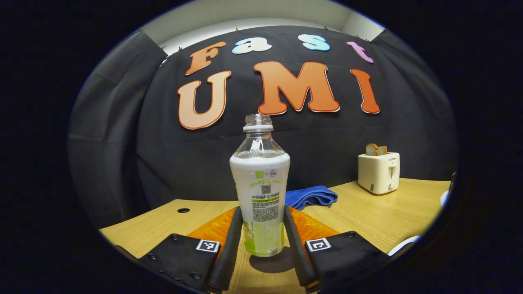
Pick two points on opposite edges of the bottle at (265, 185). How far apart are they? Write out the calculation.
Actual size ≈ 4.5 cm
Endpoints: (234, 183), (286, 187)
Apparent size = √((286 − 234)² + (187 − 183)²) = 52 px
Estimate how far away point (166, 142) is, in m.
0.513
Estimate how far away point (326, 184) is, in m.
0.501
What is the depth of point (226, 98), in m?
0.492
